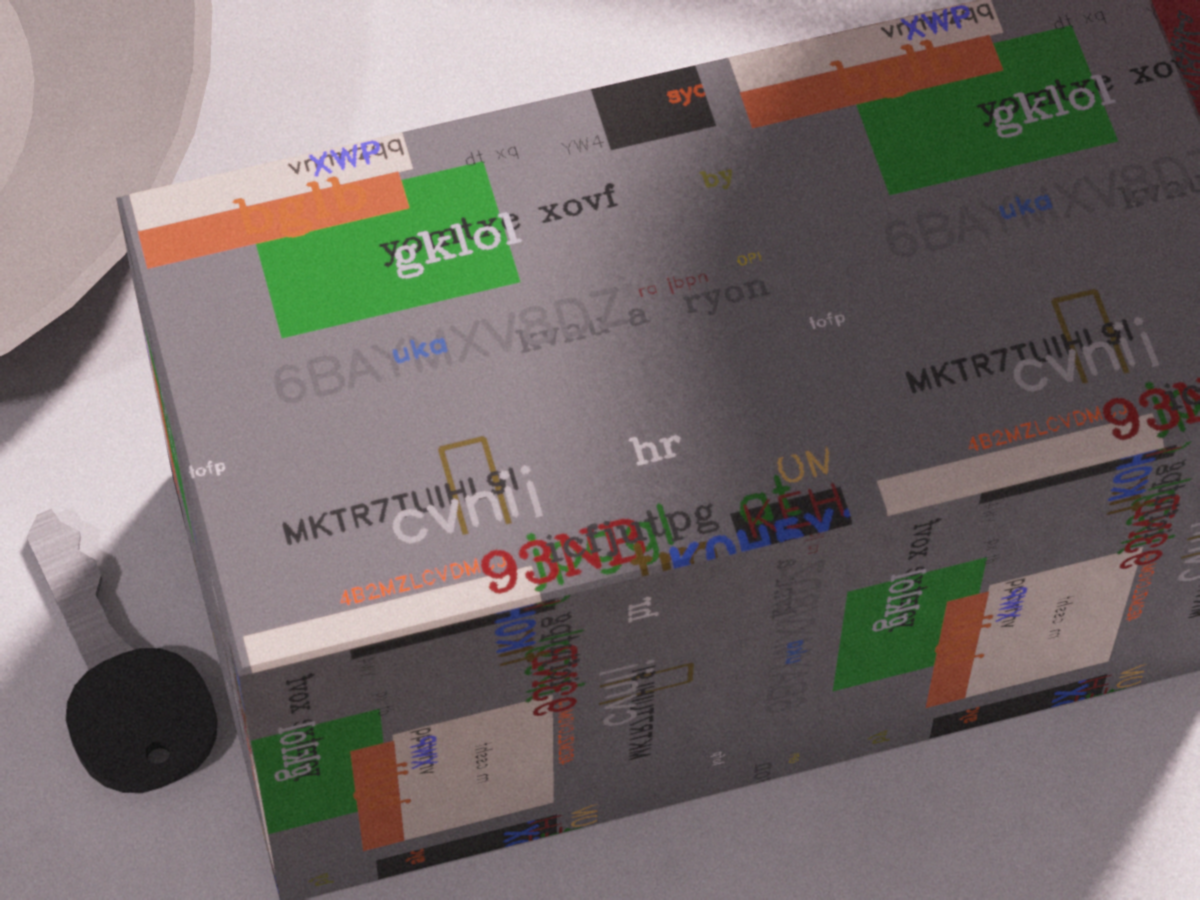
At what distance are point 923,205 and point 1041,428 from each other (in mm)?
41

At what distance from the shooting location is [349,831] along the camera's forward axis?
59.0 centimetres

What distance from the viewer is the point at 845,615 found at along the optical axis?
56.9 centimetres

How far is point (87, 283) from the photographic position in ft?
2.09

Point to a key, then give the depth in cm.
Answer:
(121, 681), 62.4 cm

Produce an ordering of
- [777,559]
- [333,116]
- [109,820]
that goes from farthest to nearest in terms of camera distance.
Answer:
[333,116] → [109,820] → [777,559]

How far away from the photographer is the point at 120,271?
0.66m

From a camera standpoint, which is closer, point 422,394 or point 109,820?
point 422,394

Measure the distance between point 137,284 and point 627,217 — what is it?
73 mm

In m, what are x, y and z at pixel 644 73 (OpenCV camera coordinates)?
(0.008, -0.068, 0.684)

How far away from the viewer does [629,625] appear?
551 millimetres

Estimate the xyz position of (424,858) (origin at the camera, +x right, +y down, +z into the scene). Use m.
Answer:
(-0.028, 0.065, 0.608)

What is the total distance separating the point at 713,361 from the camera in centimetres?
55.3

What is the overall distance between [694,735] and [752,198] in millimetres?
87

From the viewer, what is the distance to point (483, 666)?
550 mm

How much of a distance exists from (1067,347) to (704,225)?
0.185 feet

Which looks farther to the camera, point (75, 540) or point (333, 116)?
point (333, 116)

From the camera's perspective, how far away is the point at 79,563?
63.4 cm
